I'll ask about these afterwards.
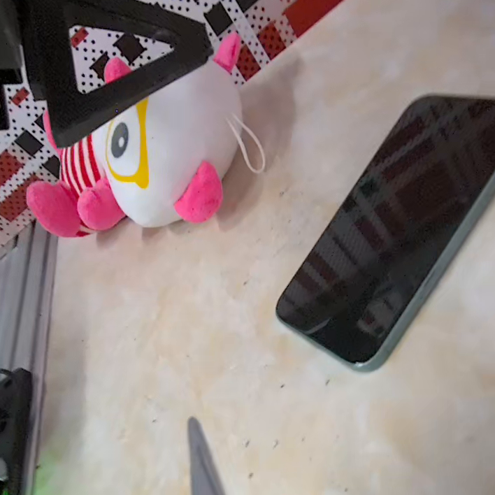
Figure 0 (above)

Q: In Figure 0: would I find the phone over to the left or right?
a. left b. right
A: b. right
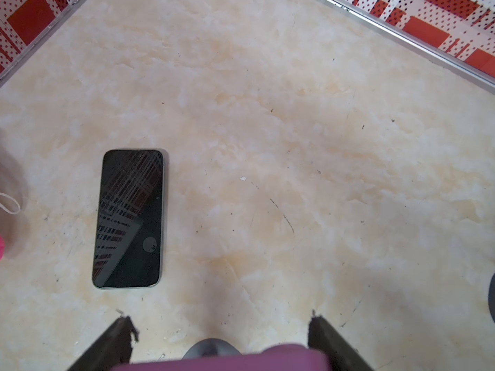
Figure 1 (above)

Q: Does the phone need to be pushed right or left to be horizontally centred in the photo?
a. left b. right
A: b. right
